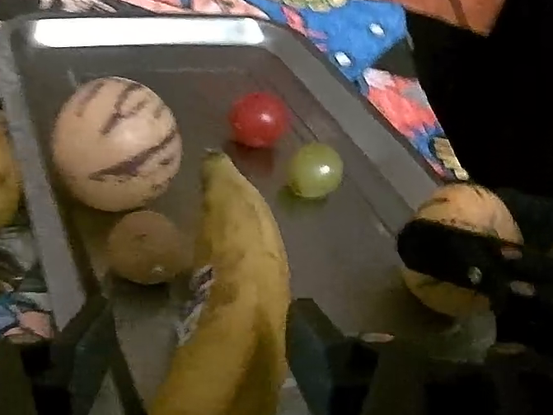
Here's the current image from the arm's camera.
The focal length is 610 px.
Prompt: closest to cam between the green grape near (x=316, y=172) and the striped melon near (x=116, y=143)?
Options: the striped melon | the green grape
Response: the striped melon

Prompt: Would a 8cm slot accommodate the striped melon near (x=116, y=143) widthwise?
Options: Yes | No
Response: Yes

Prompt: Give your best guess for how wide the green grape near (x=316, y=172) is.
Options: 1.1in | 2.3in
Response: 1.1in

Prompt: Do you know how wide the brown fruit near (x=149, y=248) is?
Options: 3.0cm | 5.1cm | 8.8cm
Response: 3.0cm

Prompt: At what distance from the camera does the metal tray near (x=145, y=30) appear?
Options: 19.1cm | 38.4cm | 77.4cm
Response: 38.4cm

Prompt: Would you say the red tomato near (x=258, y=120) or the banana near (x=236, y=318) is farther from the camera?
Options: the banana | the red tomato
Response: the red tomato

